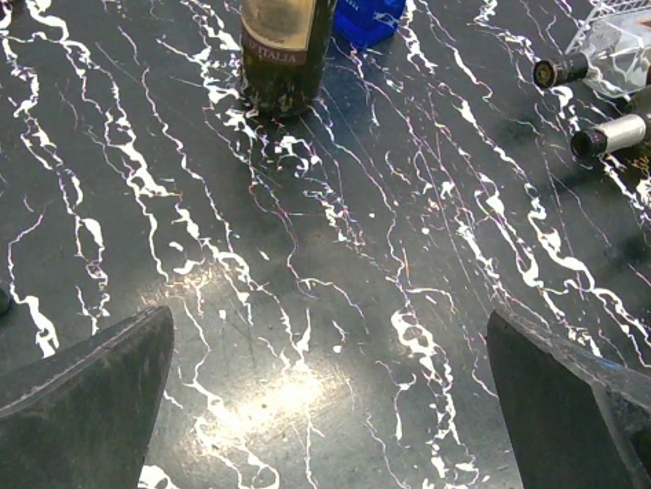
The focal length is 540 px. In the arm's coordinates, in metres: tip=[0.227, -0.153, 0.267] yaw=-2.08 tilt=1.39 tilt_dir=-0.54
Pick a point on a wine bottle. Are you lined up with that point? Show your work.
Wine bottle: pixel (289, 11)
Going straight down, the gripper lands at: (261, 460)
Error right in the picture ≈ -0.011 m (as if seen from straight overhead; perspective puts the point's pixel right of the landing spot)
Error up in the picture ≈ 0.290 m
Picture right, in the arm's axes = (cos(yaw), sin(yaw)) = (cos(-2.08), sin(-2.08)) = (-0.487, -0.873)
Picture up, in the arm's axes = (-sin(yaw), cos(yaw)) = (0.873, -0.487)
Move = error right × picture right + error up × picture up = -0.011 × (-0.487, -0.873) + 0.290 × (0.873, -0.487) = (0.259, -0.132) m
Goal = tip + move = (0.227, -0.153) + (0.259, -0.132) = (0.486, -0.285) m
Distance to move = √(0.259² + (-0.132)²) = 0.291 m
Lined up (within 0.02 m)? 0.291 ≥ 0.02, so no
